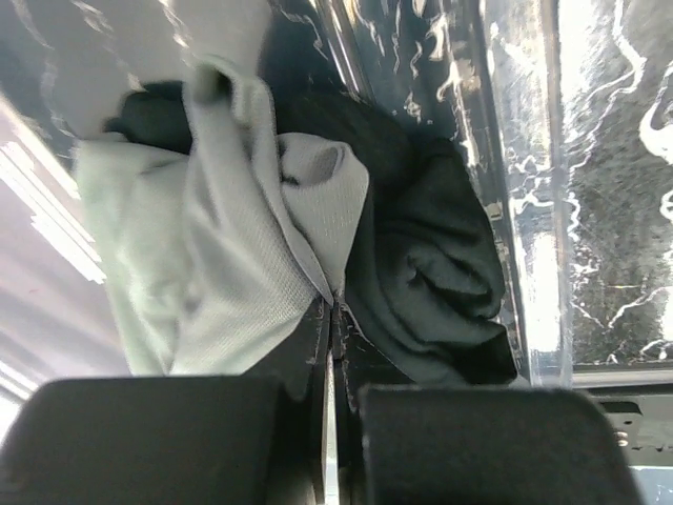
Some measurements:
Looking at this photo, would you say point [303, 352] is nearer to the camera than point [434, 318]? yes
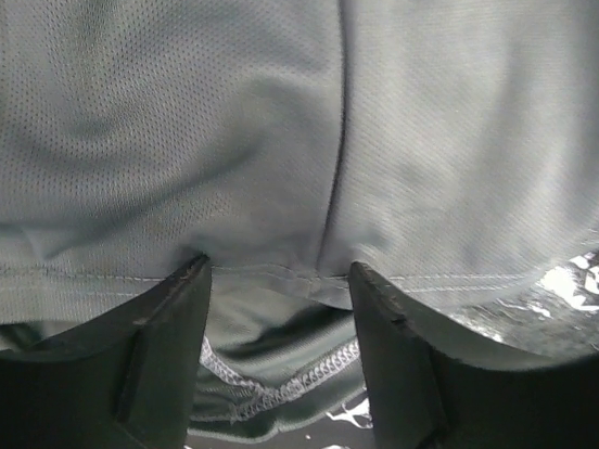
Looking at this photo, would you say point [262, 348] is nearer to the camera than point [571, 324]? yes
